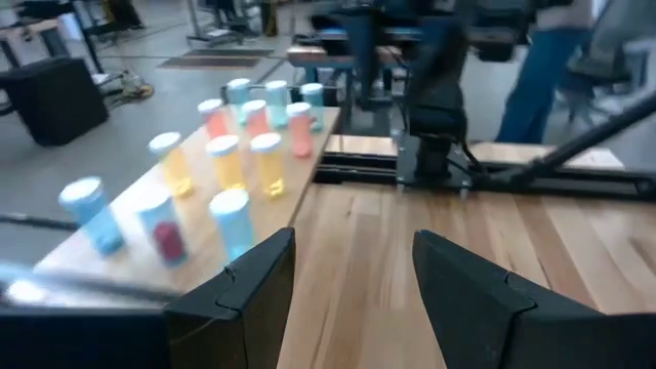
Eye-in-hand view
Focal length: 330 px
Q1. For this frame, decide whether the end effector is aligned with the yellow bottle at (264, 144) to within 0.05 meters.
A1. nope

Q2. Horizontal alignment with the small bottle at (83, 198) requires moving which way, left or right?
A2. left

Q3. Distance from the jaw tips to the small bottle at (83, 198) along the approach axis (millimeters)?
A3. ~132 millimeters

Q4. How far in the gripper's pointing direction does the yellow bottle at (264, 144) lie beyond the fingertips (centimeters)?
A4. ~20.7 centimeters

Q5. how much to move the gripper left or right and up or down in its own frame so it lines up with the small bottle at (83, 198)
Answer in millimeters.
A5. left: 196 millimeters; down: 37 millimeters

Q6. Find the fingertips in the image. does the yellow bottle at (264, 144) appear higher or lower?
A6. higher

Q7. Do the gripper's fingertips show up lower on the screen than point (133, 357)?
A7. nope

